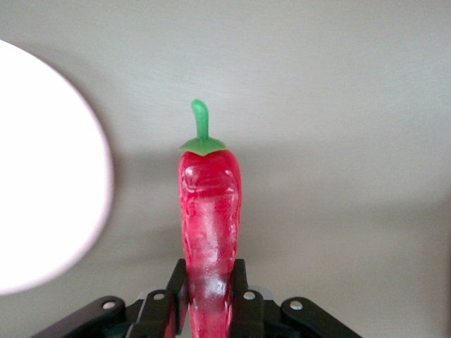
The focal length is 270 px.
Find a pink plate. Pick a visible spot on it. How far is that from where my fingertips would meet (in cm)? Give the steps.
Where the fingertips would meet: pixel (210, 275), depth: about 16.4 cm
Pink plate: pixel (43, 169), depth: about 22.0 cm
Ahead = object depth - fingertip depth = 22.0 - 16.4 = 5.6 cm
Right of the fingertips: about -13.9 cm
Down from the fingertips: about -6.4 cm
Distance = sqrt(ahead^2 + right^2 + down^2) = sqrt(5.6^2 + (-13.9)^2 + (-6.4)^2) = 16.3 cm
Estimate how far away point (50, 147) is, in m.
0.217
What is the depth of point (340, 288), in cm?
28.1
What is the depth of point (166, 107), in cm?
23.2
